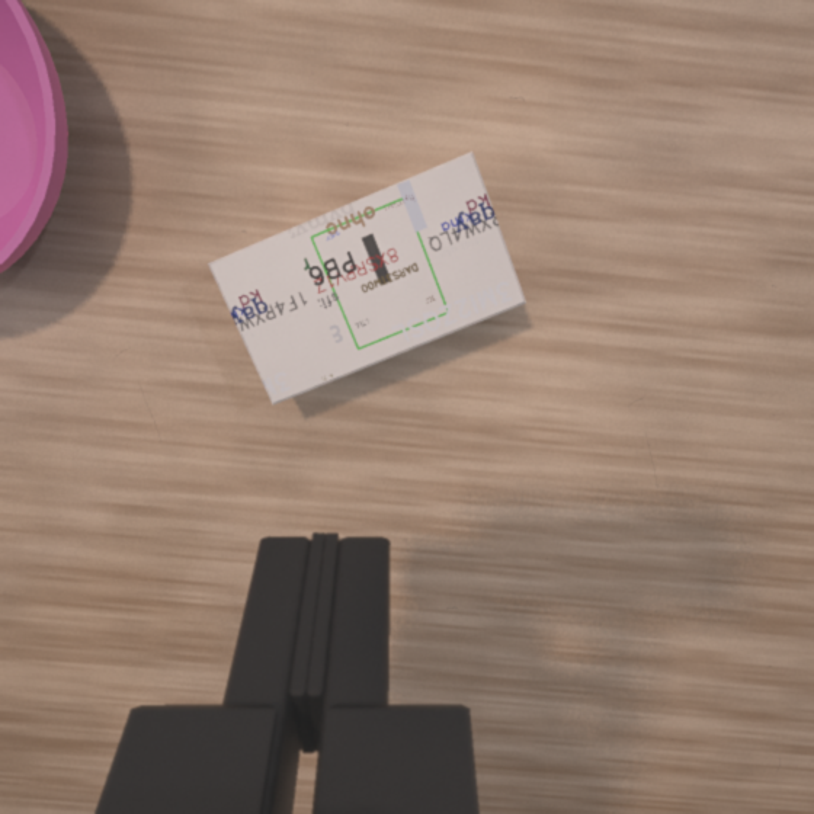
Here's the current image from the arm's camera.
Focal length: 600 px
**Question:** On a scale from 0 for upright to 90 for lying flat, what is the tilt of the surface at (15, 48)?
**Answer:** 45°

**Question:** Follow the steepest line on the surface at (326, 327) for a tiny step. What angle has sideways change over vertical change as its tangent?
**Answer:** 90°

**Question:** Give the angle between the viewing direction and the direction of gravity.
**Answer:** 12°

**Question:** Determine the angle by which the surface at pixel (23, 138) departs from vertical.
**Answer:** 90°

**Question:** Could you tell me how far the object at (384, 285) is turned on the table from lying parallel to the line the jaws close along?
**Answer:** 23°

